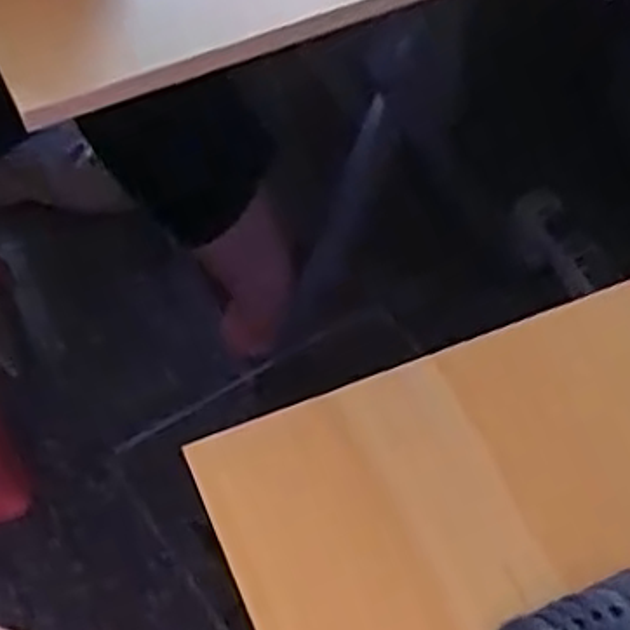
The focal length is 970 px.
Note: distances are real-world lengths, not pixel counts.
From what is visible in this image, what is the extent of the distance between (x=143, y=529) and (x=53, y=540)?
86mm

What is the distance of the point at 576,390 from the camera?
1.472 feet

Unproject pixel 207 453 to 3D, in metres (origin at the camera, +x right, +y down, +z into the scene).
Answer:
(-0.048, 0.064, 0.440)

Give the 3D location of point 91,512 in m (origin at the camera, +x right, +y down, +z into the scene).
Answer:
(-0.211, 0.189, 0.918)

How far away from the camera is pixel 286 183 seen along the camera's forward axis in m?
0.974

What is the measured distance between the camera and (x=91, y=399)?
3.498ft

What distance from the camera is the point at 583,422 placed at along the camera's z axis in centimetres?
44.9

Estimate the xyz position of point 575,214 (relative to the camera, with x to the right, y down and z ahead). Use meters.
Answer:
(0.317, -0.116, 1.198)

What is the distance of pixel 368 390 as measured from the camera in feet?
1.477

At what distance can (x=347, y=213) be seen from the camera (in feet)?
3.247

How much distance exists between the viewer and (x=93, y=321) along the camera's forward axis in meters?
1.031

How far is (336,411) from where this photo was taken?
17.50 inches

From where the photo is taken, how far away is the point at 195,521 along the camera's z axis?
0.924m

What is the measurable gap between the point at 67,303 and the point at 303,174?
0.275 meters
